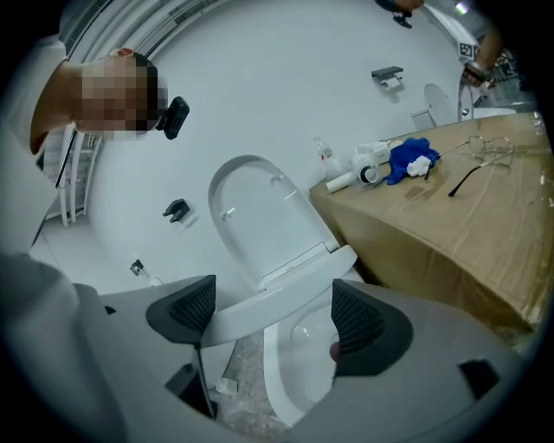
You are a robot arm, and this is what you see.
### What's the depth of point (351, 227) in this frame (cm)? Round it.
31 cm

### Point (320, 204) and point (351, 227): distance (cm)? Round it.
24 cm

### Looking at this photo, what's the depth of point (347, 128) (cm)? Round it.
60 cm

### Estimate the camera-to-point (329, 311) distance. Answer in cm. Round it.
43 cm

